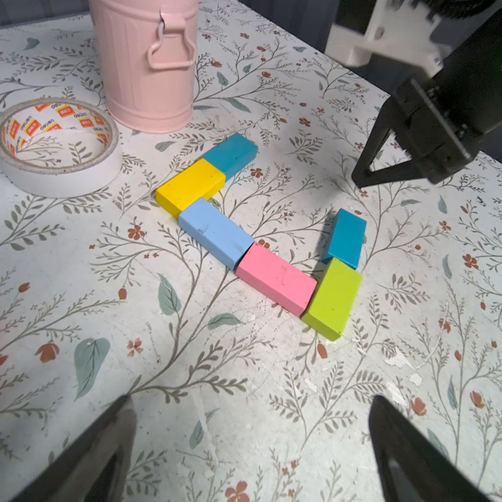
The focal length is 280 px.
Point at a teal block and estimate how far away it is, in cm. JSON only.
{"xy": [233, 154], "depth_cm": 28.8}
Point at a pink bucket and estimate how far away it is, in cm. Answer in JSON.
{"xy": [147, 32], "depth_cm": 22.4}
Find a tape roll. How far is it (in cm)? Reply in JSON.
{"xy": [54, 142], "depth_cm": 25.8}
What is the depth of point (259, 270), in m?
0.222
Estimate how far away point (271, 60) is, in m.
0.448
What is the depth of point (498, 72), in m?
0.165
